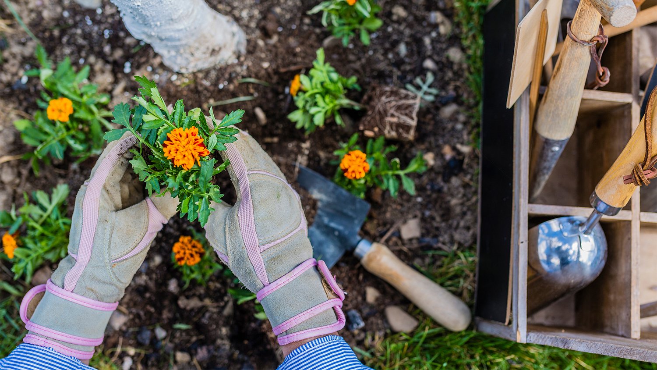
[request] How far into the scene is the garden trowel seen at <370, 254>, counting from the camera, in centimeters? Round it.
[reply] 68 centimeters
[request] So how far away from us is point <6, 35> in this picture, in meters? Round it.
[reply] 0.75 meters
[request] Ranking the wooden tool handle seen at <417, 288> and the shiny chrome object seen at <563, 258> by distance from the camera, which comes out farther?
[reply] the wooden tool handle
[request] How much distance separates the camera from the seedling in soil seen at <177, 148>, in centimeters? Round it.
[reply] 49 centimeters
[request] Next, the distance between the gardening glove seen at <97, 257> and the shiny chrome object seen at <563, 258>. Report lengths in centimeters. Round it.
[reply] 46 centimeters
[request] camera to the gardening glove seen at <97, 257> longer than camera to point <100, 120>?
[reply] no
